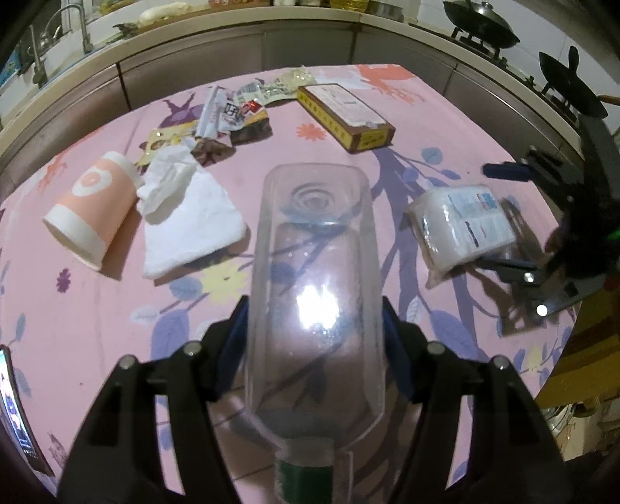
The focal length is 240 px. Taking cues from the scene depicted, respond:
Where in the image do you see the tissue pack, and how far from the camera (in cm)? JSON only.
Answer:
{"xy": [465, 221], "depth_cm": 15.1}

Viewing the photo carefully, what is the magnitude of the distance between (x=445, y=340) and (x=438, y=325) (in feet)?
0.04

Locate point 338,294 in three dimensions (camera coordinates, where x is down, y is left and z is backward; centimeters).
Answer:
(1.9, -1.0, -9.4)

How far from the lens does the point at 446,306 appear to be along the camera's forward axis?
15.8 centimetres

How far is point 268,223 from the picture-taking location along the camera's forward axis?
0.11 m

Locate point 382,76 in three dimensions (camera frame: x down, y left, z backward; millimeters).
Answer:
(-327, -132, -364)

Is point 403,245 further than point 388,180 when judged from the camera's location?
No

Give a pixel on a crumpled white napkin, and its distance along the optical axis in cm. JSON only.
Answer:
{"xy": [186, 217], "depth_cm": 16.4}

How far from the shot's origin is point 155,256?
14.5 centimetres

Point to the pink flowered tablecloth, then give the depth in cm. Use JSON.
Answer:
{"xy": [116, 310], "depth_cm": 12.7}

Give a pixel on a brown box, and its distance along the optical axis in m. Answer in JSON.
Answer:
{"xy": [345, 113], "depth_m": 0.219}

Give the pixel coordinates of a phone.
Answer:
[16,407]

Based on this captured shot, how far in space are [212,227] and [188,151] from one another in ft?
0.28

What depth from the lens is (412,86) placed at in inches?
13.95

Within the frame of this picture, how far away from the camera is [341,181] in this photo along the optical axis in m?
0.12

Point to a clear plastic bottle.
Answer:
(314, 240)

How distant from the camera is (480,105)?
0.46 metres

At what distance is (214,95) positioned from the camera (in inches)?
7.44

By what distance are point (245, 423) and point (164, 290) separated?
103 mm

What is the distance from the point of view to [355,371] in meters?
0.08

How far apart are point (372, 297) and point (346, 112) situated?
203 mm

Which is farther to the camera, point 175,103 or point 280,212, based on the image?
point 175,103

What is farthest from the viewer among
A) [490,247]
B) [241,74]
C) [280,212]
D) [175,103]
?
[241,74]
